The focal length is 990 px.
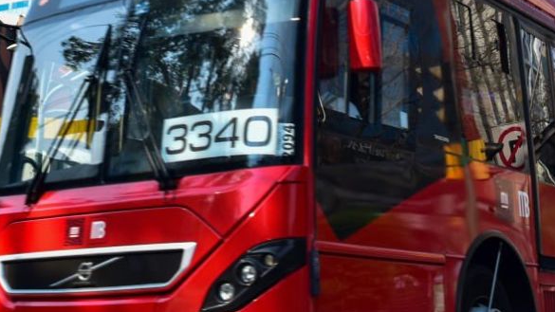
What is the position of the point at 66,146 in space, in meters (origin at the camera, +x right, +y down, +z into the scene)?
(-1.23, -0.06, 5.77)

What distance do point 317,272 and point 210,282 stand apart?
543 mm

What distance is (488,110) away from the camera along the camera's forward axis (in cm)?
693

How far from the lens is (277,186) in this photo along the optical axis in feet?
16.4

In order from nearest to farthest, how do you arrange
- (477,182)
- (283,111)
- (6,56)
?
(283,111) < (477,182) < (6,56)

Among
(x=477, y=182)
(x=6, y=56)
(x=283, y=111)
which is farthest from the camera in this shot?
(x=6, y=56)

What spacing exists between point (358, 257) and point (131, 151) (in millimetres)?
1370

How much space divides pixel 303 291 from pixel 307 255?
0.59 feet

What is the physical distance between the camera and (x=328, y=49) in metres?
5.41

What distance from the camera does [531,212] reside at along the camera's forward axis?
7.23 m

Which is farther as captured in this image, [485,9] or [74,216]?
[485,9]

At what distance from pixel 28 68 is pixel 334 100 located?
209cm

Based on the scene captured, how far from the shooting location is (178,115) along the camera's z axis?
17.7 ft

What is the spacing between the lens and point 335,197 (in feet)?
17.2

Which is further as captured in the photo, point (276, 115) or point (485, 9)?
point (485, 9)

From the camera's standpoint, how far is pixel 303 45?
529 cm

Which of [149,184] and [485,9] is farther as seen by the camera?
[485,9]

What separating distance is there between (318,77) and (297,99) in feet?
0.65

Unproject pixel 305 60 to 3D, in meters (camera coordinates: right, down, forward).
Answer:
(0.15, -0.51, 5.26)

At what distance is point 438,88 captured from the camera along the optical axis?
20.8 feet

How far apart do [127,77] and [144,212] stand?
0.85 m

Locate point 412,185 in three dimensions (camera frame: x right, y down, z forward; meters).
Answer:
(0.80, 0.17, 5.89)

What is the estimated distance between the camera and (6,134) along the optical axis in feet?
20.2
